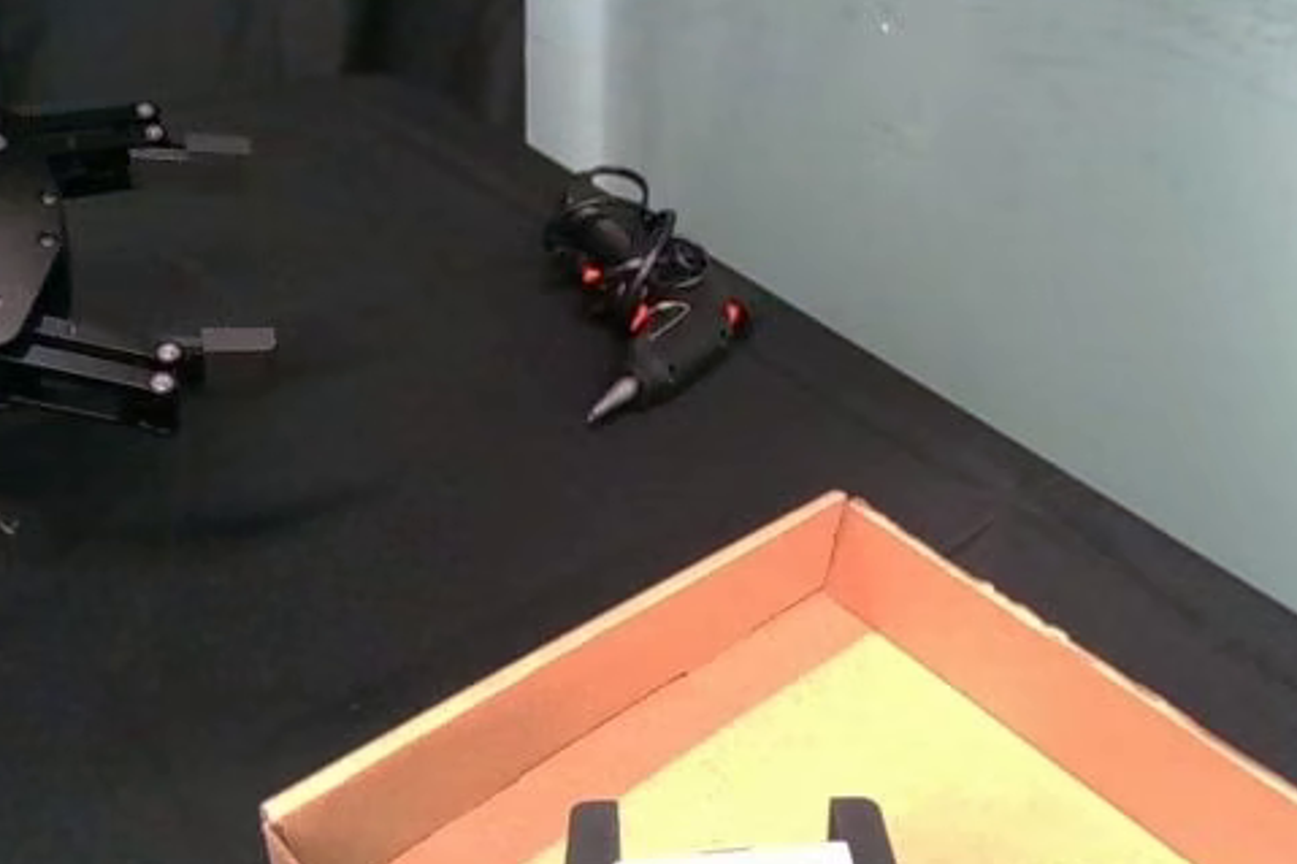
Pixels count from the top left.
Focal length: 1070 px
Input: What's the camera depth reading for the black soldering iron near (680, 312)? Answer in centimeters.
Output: about 46.7 centimeters
